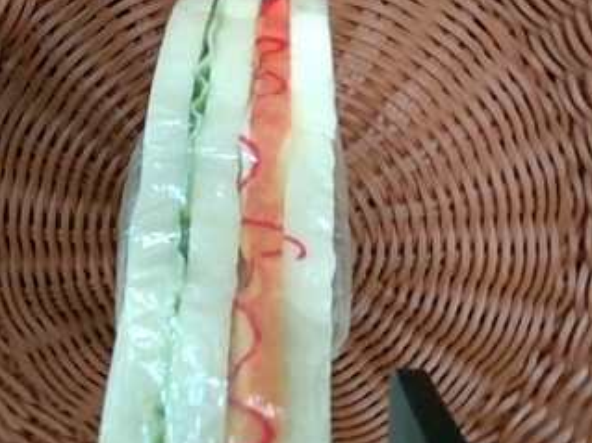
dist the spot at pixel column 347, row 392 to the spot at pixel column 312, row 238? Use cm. 12.2
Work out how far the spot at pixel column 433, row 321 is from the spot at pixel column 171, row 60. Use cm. 14.1
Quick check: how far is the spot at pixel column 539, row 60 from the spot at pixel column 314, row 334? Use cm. 13.5
